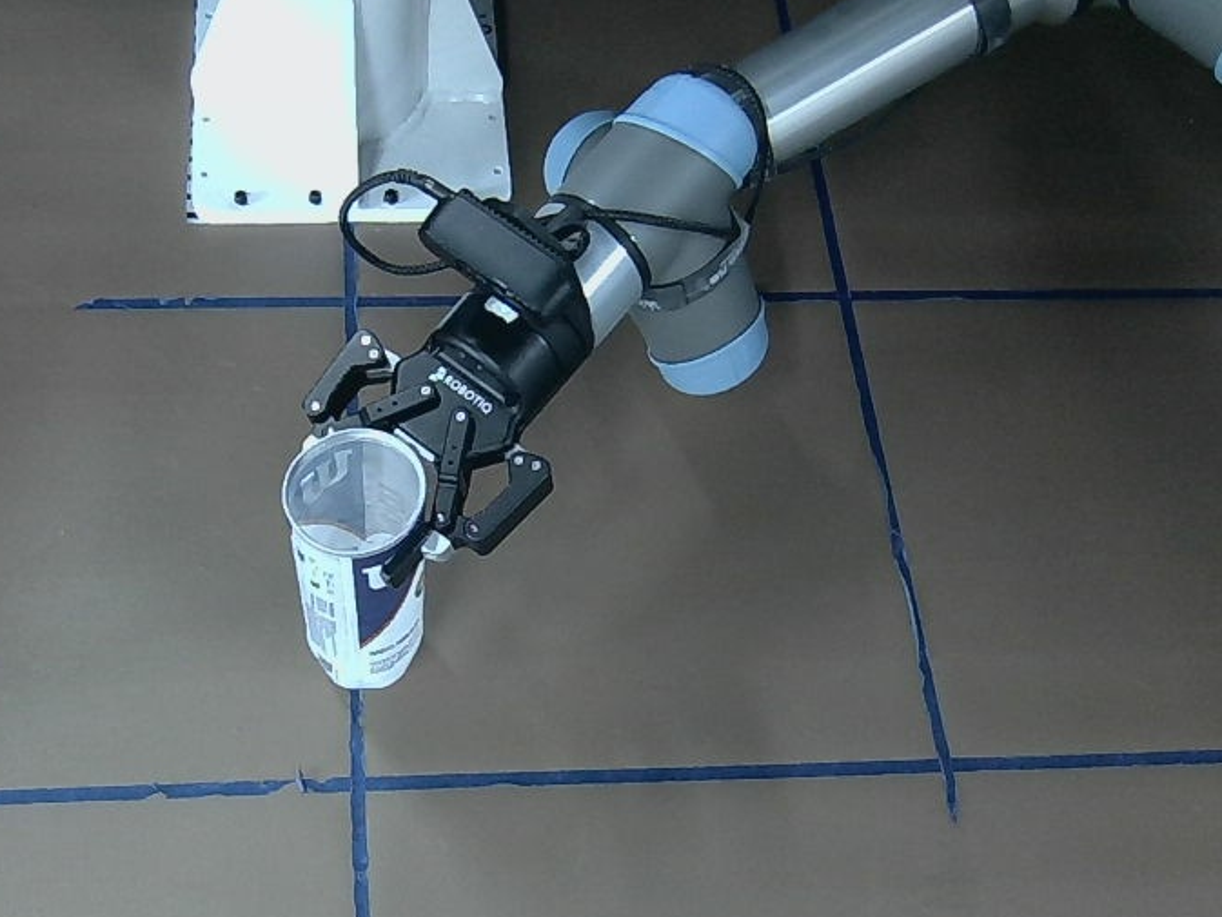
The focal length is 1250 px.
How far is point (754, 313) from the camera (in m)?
0.783
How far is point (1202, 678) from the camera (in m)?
0.893
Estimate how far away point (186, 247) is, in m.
1.012
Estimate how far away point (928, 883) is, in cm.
82.2
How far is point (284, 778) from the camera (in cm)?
83.5
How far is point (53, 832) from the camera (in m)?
0.813
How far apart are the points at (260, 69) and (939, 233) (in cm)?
58.5
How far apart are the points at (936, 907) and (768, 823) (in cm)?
11.7
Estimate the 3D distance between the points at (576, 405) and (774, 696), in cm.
27.0
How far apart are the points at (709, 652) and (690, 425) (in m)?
0.191
